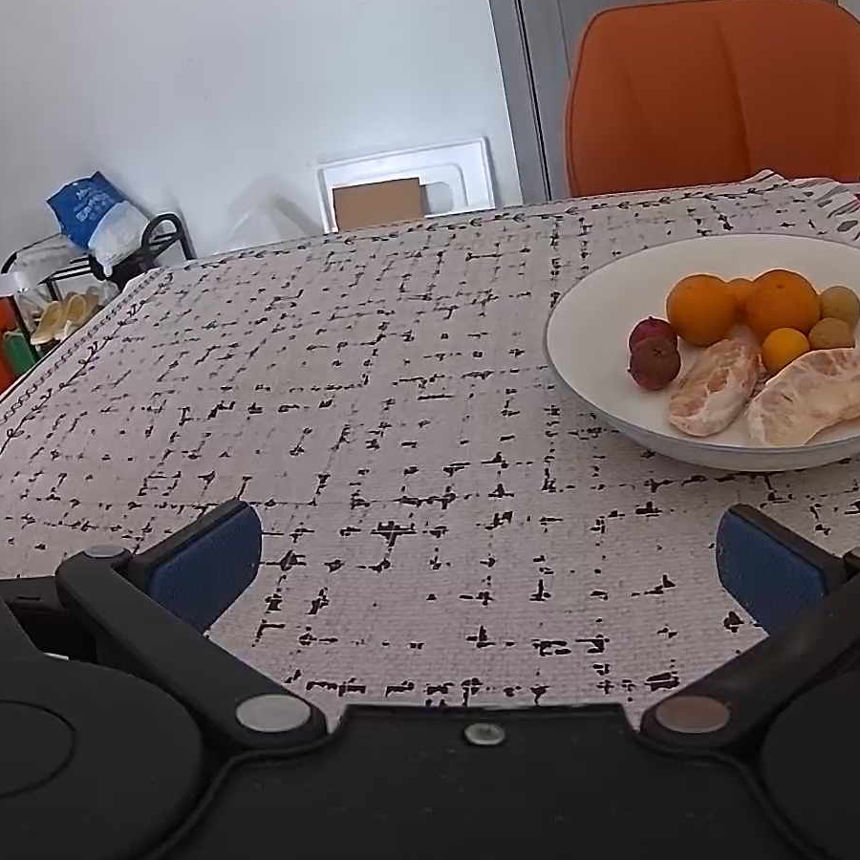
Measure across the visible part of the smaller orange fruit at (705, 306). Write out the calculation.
Physical size ~ 3.6 cm
Edges: (671, 326), (730, 292)
Apparent size = sqrt((730 - 671)**2 + (326 - 292)**2) = 68 px
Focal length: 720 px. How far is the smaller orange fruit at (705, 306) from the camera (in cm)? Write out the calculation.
Depth = focal length * physical size / apparent size = 720 * 3.6 / 68 = 38.1 cm
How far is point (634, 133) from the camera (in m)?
0.789
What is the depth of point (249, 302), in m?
0.556
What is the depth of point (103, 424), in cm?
40.7
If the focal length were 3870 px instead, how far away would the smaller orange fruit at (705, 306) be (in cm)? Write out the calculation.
Depth = focal length * physical size / apparent size = 3870 * 3.6 / 68 = 204.9 cm
